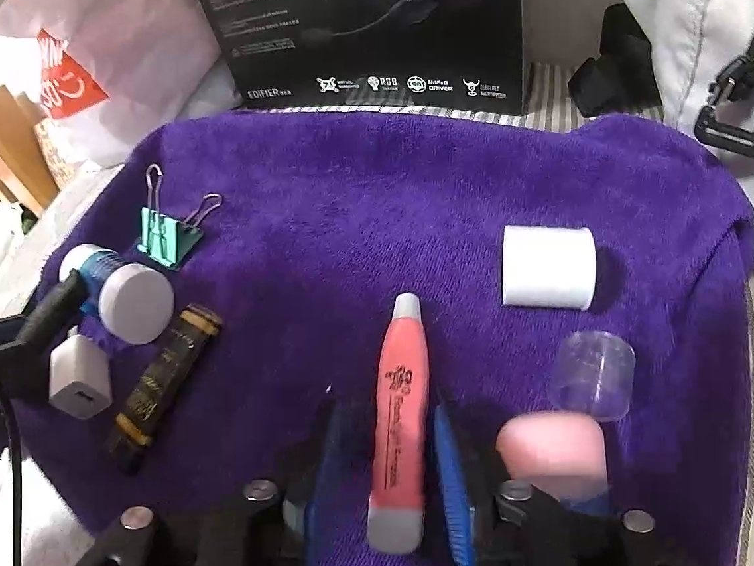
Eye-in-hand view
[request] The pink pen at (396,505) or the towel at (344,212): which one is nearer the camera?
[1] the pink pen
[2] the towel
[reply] [1]
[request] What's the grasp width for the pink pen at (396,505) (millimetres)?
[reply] 14 millimetres
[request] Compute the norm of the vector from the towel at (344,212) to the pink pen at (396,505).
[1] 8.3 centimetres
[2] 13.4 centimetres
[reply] [2]
